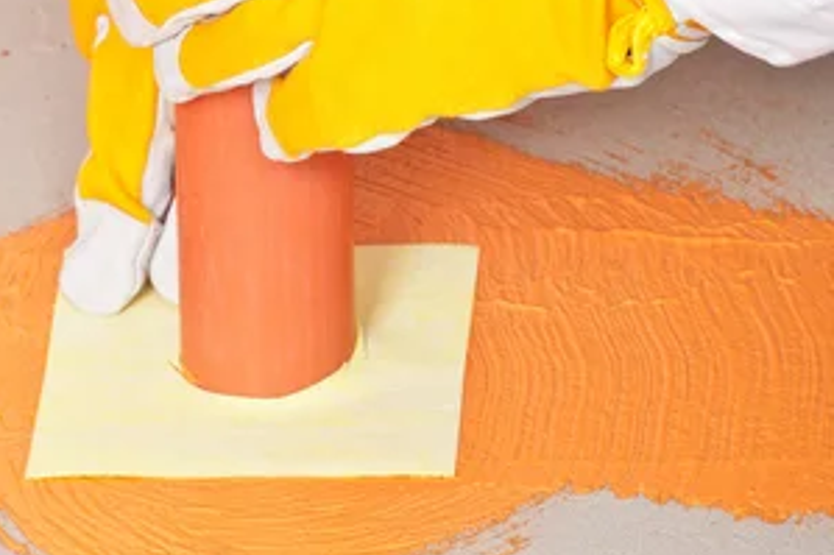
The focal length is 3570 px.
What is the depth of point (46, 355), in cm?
108.0
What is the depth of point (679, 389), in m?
1.063
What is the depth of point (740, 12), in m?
0.924
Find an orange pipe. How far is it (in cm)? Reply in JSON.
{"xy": [221, 163], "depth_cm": 102.9}
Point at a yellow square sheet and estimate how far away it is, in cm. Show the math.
Position in the image: (285, 436)
Edge pixels: (34, 430), (464, 358)
Span in pixels = sqrt((464 - 34)^2 + (430 - 358)^2) = 436 px
True span: about 13.0 cm
Distance = focal length * true span / span in pixels = 3570 * 13.0 / 436 = 106.4 cm
